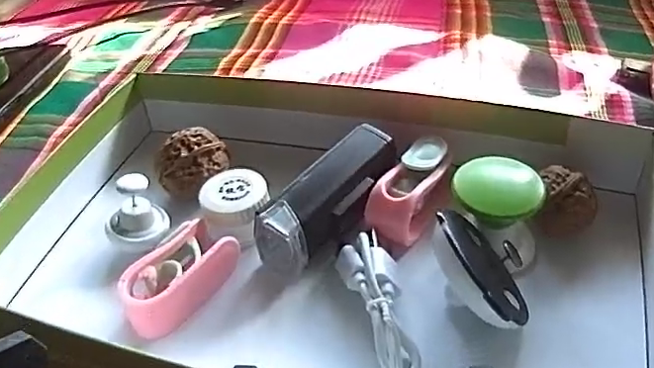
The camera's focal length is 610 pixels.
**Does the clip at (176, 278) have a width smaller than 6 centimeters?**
Yes

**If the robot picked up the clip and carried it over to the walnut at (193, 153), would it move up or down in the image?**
Up

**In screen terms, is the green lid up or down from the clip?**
Up

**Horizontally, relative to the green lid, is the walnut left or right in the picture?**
Left

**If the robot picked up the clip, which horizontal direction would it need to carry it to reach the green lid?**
Right

